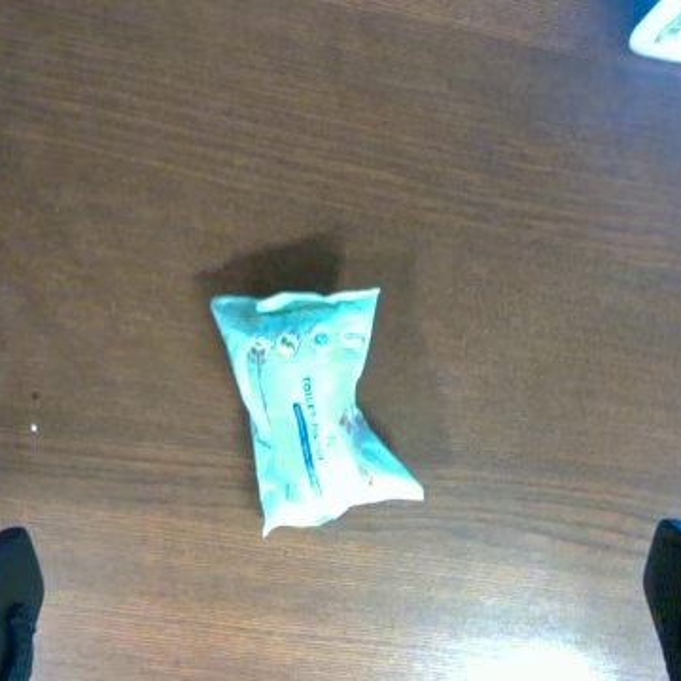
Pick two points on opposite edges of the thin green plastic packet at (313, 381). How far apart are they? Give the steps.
True span: about 10.9 cm
Edges: (294, 294), (342, 512)
Span in pixels = sqrt((342 - 294)^2 + (512 - 294)^2) = 223 px
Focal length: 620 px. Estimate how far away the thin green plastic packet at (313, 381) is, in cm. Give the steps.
Distance from the camera = focal length * true span / span in pixels = 620 * 10.9 / 223 = 30.3 cm
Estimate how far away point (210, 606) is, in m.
0.325
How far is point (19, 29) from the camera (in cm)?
30.3
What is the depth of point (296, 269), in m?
0.323
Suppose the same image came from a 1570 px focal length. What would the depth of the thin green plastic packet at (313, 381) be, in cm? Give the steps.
Distance from the camera = focal length * true span / span in pixels = 1570 * 10.9 / 223 = 76.7 cm
